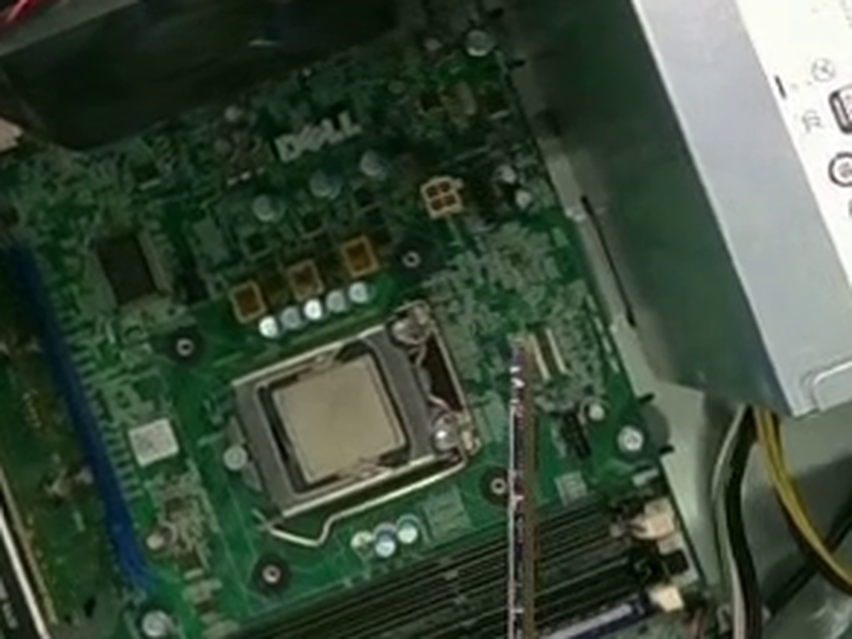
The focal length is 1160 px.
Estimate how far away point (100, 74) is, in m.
0.257
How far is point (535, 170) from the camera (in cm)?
36.1
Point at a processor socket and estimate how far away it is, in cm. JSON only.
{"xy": [351, 421], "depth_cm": 35.3}
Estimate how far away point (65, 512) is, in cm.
31.3
